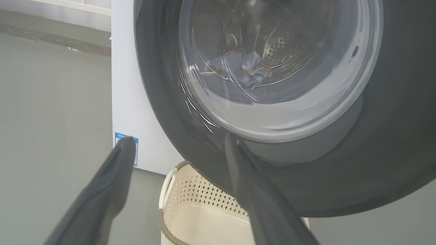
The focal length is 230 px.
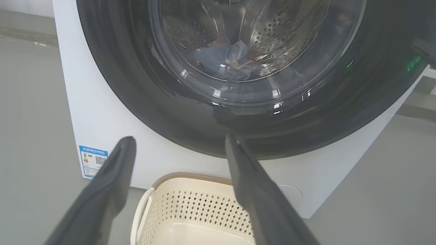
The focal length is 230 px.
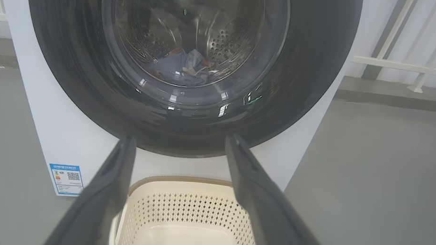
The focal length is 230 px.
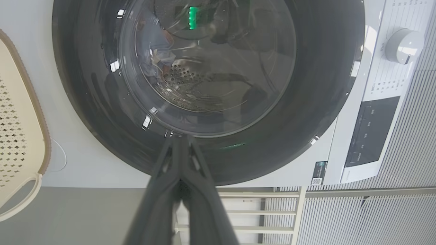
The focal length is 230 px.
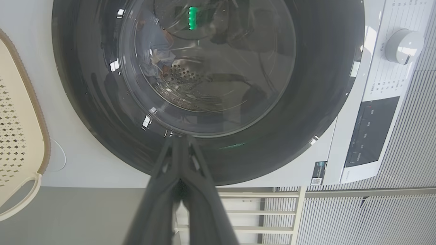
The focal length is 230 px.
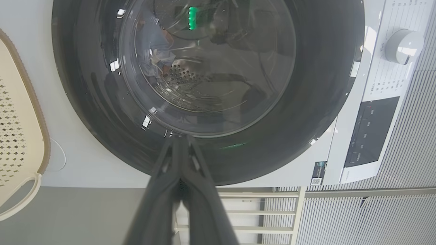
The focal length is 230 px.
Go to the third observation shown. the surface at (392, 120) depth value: 1.398 m
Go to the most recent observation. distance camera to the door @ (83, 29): 0.339 m
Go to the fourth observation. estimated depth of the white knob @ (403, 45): 0.413 m
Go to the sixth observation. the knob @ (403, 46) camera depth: 0.413 m
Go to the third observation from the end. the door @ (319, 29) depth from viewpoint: 0.363 m
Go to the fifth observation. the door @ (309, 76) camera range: 0.397 m
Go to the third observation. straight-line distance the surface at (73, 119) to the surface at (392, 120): 1.593 m
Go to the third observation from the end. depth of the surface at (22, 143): 0.423 m
